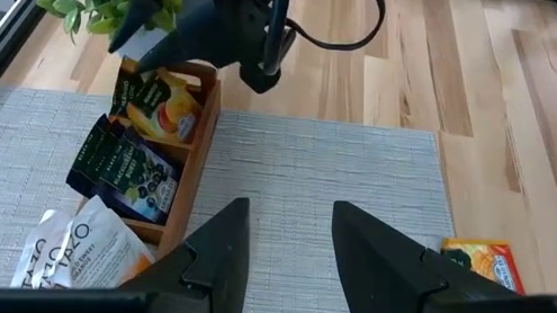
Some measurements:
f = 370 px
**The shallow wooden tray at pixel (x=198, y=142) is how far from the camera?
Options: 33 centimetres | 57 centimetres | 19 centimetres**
33 centimetres

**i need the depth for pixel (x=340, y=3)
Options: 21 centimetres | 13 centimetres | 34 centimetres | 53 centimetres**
53 centimetres

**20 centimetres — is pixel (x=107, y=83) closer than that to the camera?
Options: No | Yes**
No

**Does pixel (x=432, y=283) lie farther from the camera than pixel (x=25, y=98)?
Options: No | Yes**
No

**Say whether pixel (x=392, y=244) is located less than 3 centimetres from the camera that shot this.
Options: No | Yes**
No

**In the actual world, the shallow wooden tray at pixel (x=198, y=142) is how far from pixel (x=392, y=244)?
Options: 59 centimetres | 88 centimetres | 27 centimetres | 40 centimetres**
27 centimetres

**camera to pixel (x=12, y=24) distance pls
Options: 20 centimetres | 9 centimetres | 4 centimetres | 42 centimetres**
42 centimetres

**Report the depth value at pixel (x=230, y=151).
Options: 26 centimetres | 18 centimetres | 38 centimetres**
38 centimetres

